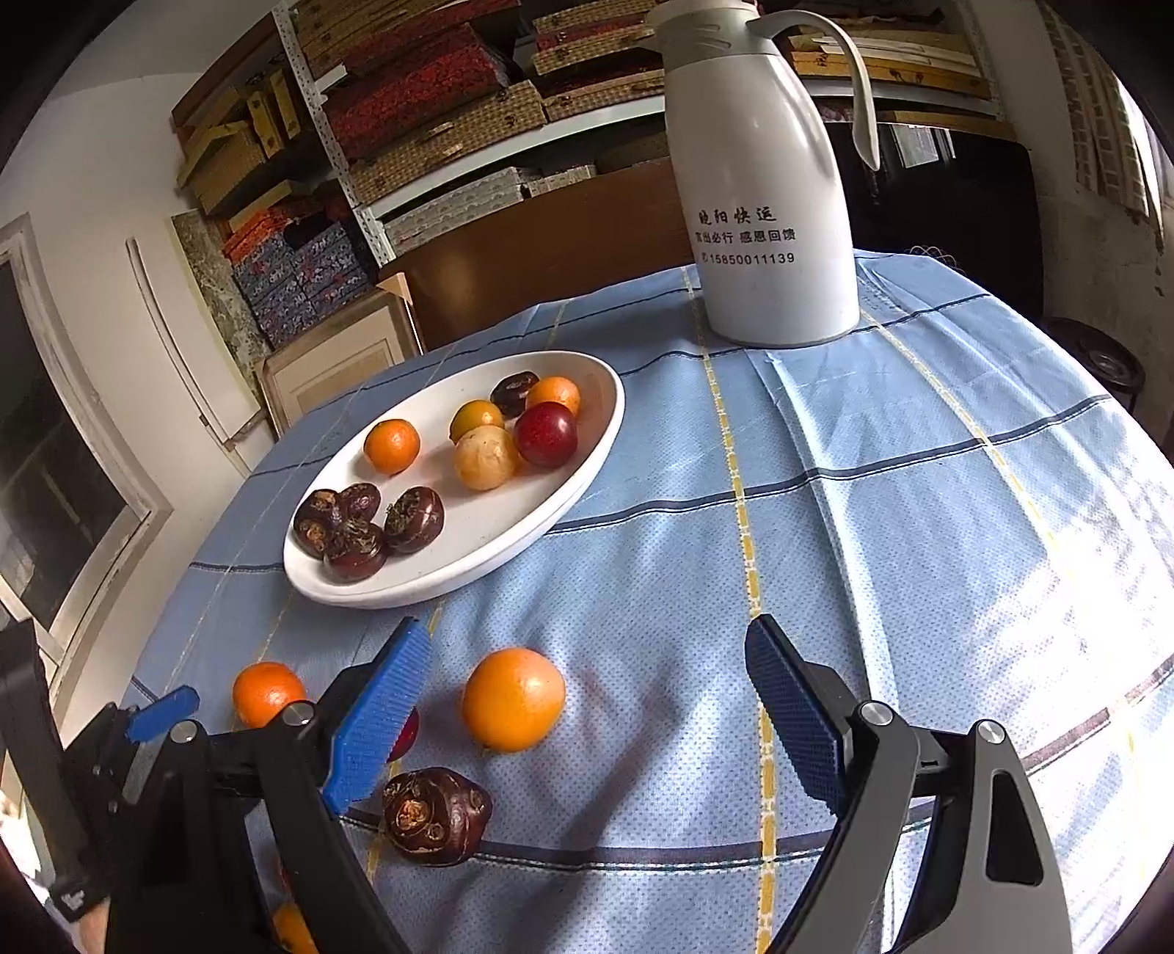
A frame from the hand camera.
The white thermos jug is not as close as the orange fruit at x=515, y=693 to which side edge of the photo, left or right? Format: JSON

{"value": "left"}

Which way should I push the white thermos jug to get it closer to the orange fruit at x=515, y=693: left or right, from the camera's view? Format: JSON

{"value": "left"}

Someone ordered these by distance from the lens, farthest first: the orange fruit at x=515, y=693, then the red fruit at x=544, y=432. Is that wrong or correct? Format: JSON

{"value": "wrong"}

